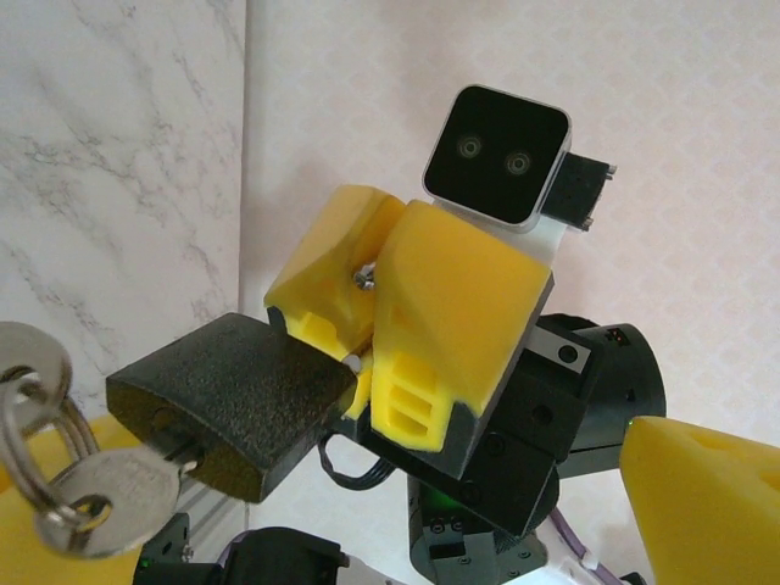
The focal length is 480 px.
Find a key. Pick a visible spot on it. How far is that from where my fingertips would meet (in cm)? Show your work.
Where the fingertips would meet: pixel (393, 439), depth: about 9.5 cm
Key: pixel (128, 488), depth: about 6.8 cm
Ahead = object depth - fingertip depth = 6.8 - 9.5 = -2.7 cm
Right of the fingertips: about -3.9 cm
Down from the fingertips: about -0.1 cm
Straight-line distance = sqrt(ahead^2 + right^2 + down^2) = sqrt((-2.7)^2 + (-3.9)^2 + (-0.1)^2) = 4.7 cm
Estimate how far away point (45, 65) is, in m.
0.267
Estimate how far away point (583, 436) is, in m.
0.215
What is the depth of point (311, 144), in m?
0.682
